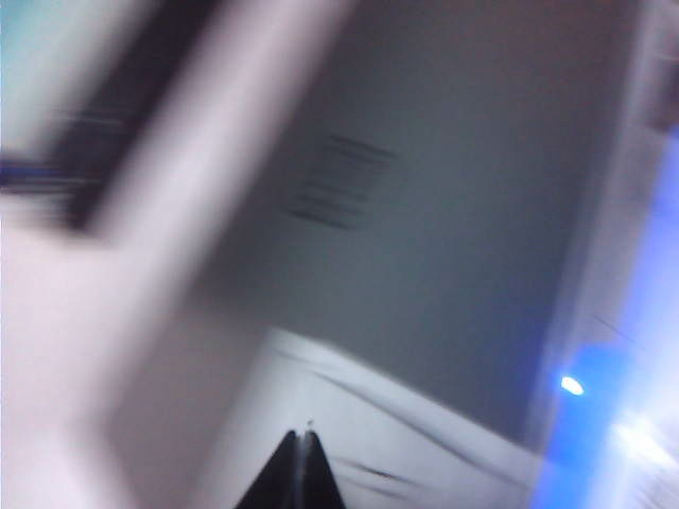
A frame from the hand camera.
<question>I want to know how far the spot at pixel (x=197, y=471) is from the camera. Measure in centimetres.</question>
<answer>26.1 centimetres</answer>
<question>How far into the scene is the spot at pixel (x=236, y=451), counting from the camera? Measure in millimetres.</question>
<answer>266 millimetres</answer>
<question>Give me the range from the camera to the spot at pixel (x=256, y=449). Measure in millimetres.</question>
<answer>269 millimetres</answer>
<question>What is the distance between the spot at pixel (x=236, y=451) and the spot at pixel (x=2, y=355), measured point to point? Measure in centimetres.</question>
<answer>13.3 centimetres</answer>
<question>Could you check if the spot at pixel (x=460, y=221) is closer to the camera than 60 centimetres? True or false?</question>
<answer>true</answer>
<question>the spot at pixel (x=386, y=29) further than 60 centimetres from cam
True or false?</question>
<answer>false</answer>
